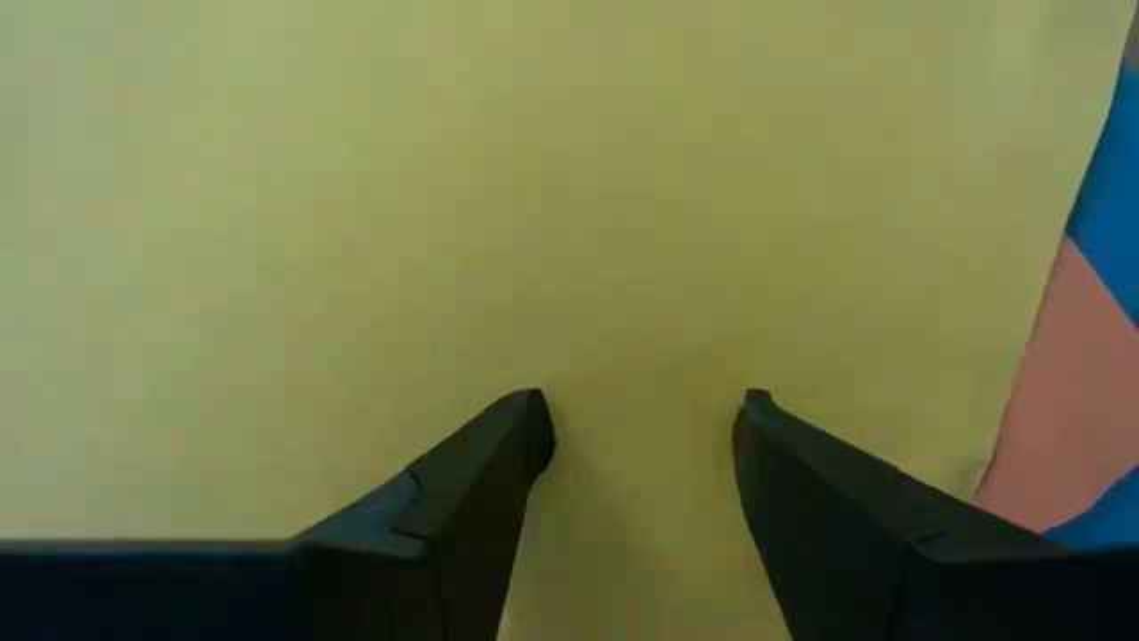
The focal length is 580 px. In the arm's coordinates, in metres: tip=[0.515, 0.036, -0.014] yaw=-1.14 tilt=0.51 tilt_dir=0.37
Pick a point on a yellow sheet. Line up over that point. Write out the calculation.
Yellow sheet: pixel (643, 339)
Going straight down, the gripper lands at: (624, 426)
Gap right in the image ~ 0.003 m
Gap up in the image ~ 0.017 m
Image right, in the arm's axes = (cos(yaw), sin(yaw)) = (cos(-1.14), sin(-1.14)) = (0.418, -0.909)
Image up, in the arm's axes = (-sin(yaw), cos(yaw)) = (0.909, 0.418)
Move = gap right * image right + gap up * image up = 0.003 * (0.418, -0.909) + 0.017 * (0.909, 0.418) = (0.017, 0.004) m
New position = tip + move = (0.515, 0.036) + (0.017, 0.004) = (0.532, 0.040) m
Distance to move = sqrt(0.017**2 + 0.004**2) = 0.017 m
Lined up before moving (within 0.02 m)? 0.017 < 0.02, so yes
